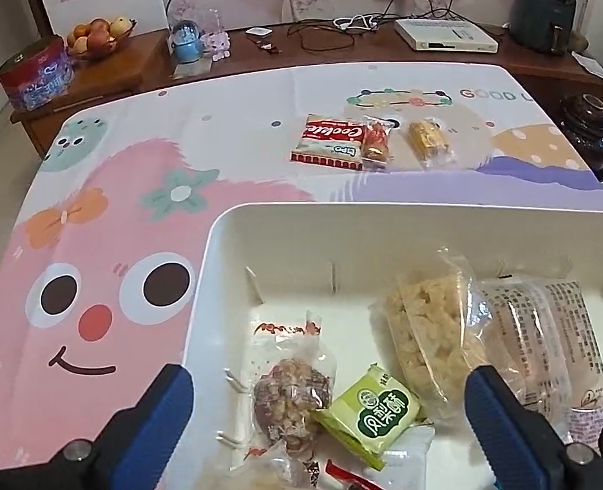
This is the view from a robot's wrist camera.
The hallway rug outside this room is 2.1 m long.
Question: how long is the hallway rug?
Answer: The hallway rug is 2.1 m long.

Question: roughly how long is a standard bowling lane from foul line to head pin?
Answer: About 18.3 m (60 ft)

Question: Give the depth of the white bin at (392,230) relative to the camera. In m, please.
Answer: 0.235

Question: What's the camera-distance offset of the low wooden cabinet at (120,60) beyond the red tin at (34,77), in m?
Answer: 0.188

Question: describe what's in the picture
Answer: A gripper is over a white bin of wrapped snacks on a table with a cartoon-print cover, with a few more snacks behind the bin and a wooden surface holding fruit and electronics at the back.

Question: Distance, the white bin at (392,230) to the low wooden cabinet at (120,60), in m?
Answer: 1.216

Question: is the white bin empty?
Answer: No, it has snacks in it.

